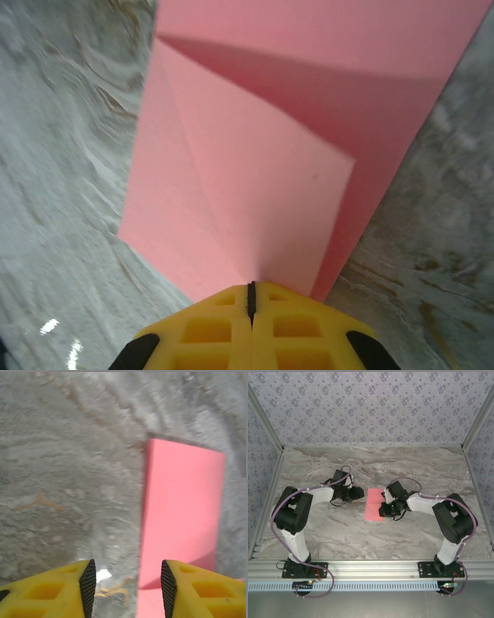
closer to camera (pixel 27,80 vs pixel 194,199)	pixel 194,199
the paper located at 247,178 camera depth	9.9 cm
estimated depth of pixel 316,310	7.2 cm
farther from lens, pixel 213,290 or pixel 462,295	pixel 213,290
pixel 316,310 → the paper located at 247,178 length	4.5 cm
